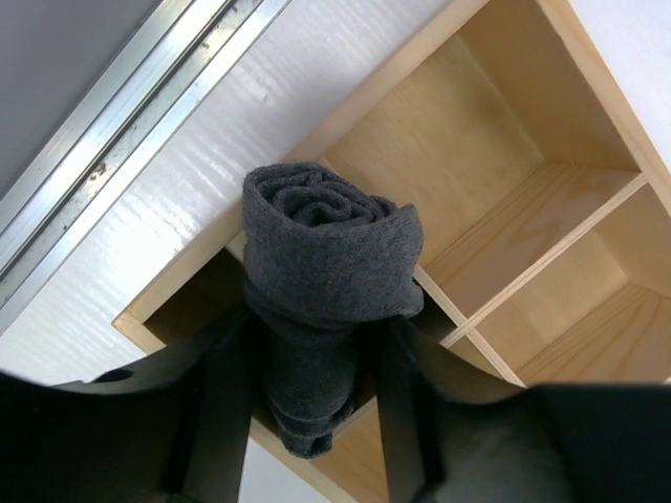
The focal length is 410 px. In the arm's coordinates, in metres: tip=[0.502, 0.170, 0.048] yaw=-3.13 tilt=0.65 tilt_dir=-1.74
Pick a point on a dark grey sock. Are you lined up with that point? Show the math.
Dark grey sock: pixel (331, 250)
Going straight down, the gripper lands at: (317, 302)
Error right in the picture ≈ 0.000 m
Error up in the picture ≈ 0.029 m
Picture right, in the arm's axes = (cos(yaw), sin(yaw)) = (cos(-3.13), sin(-3.13)) = (-1.000, -0.012)
Picture up, in the arm's axes = (-sin(yaw), cos(yaw)) = (0.012, -1.000)
Move = error right * picture right + error up * picture up = 0.000 * (-1.000, -0.012) + 0.029 * (0.012, -1.000) = (0.000, -0.029) m
Goal = tip + move = (0.502, 0.170) + (0.000, -0.029) = (0.502, 0.141) m
Length of the move = sqrt(0.000^2 + (-0.029)^2) = 0.029 m
Lined up (within 0.02 m)? 0.029 >= 0.02, so no
